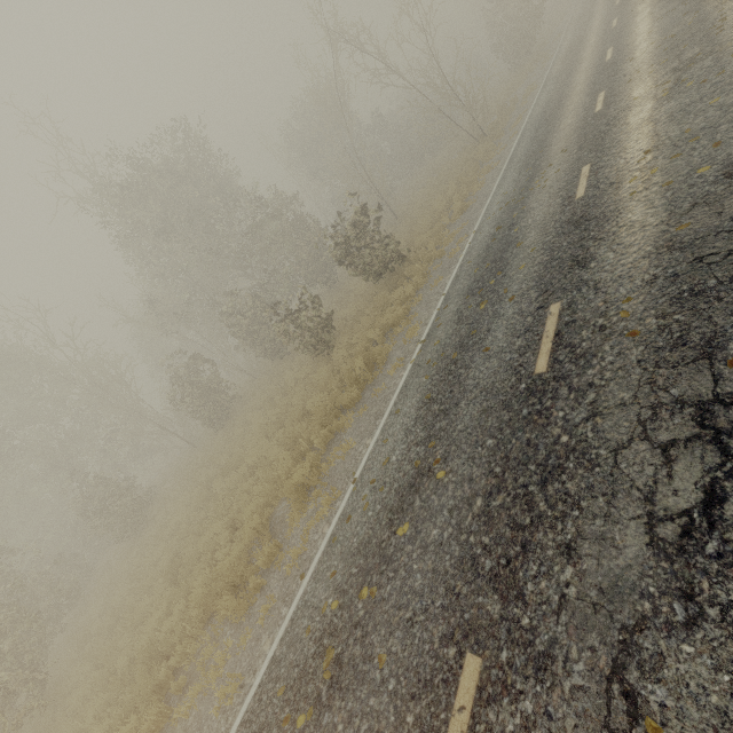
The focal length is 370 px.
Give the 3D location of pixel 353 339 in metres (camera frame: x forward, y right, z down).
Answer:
(13.12, -0.47, -0.96)

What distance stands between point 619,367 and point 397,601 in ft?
12.6

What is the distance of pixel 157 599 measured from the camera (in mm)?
10734

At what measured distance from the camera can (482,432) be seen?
528cm

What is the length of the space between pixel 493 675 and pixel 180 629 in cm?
843

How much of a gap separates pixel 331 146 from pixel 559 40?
59.6 feet

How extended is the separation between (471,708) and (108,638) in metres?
14.5

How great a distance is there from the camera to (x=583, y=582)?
10.4 feet

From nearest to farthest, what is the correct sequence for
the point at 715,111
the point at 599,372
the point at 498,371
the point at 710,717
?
the point at 710,717
the point at 599,372
the point at 498,371
the point at 715,111

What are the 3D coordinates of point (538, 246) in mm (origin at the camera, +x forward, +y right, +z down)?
(7723, 3632, -2522)

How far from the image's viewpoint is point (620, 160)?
759 cm

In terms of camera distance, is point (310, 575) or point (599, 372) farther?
point (310, 575)

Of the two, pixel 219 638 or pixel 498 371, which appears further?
pixel 219 638

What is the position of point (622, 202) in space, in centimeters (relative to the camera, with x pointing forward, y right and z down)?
(654, 457, -293)

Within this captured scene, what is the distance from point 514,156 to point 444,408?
12.6 meters

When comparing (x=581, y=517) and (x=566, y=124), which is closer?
(x=581, y=517)

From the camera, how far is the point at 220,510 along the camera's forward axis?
38.6 feet

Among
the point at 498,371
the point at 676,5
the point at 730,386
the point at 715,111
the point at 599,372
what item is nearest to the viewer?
the point at 730,386

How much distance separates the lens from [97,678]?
954cm

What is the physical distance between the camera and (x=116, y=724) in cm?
762

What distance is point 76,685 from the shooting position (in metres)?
11.2

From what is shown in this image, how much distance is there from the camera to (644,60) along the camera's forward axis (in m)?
10.5

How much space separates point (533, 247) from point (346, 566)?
7194mm
